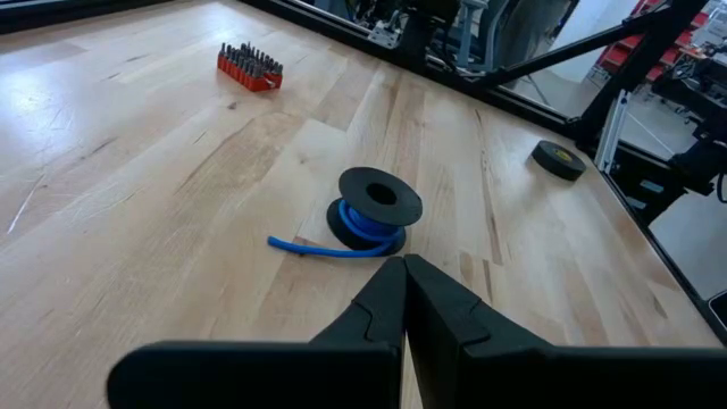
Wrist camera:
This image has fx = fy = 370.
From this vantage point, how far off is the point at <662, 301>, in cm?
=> The depth is 36.7cm.
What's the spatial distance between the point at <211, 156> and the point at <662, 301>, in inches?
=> Around 17.8in.
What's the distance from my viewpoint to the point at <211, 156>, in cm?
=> That's 30.1cm.
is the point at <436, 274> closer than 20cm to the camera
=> Yes.
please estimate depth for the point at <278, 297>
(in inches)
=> Roughly 8.8in.
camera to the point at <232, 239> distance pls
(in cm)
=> Looks like 24.3cm.
